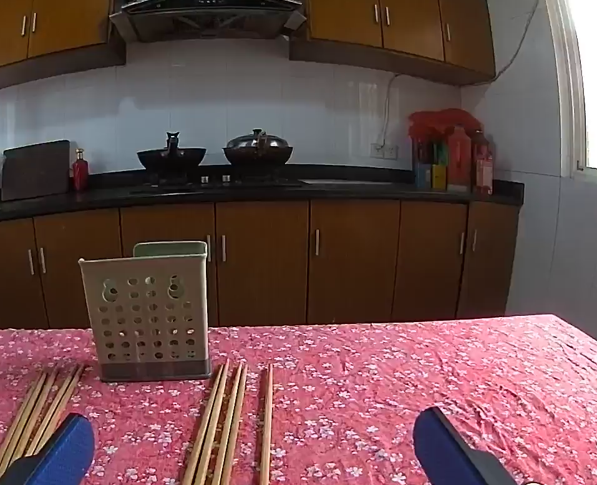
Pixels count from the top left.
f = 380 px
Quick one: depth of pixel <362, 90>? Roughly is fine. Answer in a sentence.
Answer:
The z-distance from the camera to pixel <362, 90> is 2.1 metres.
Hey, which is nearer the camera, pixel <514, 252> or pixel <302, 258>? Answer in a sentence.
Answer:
Between pixel <514, 252> and pixel <302, 258>, the lens is nearest to pixel <302, 258>.
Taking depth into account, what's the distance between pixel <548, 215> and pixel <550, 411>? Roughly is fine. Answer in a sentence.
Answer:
Going straight from pixel <548, 215> to pixel <550, 411> covers 1.7 metres.
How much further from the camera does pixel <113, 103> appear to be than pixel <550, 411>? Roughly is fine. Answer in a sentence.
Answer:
The depth of pixel <113, 103> exceeds that of pixel <550, 411> by 1.5 metres.
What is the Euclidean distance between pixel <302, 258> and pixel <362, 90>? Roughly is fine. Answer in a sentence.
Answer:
Between pixel <302, 258> and pixel <362, 90>, the distance is 1.1 metres.
